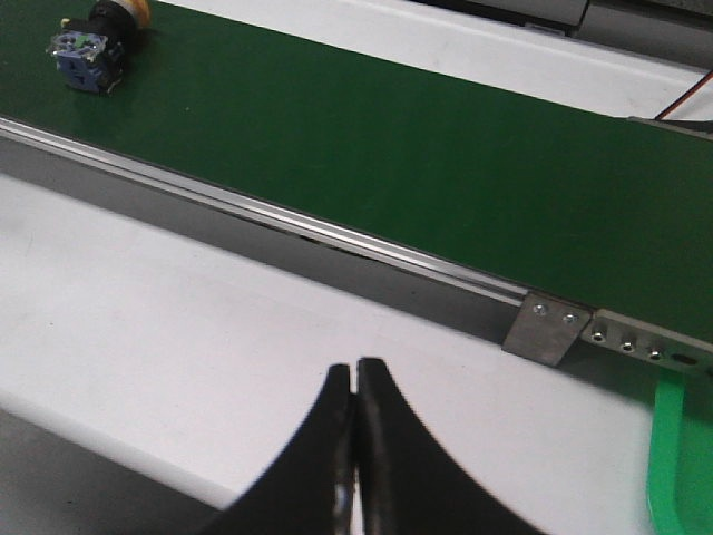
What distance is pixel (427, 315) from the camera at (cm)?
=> About 35.1 cm
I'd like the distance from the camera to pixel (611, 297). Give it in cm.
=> About 28.3 cm
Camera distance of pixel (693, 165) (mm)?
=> About 334 mm
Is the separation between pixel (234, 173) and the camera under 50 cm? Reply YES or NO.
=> YES
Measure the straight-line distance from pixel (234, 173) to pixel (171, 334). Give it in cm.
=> About 10.9 cm
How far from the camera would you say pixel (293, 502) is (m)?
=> About 0.066 m
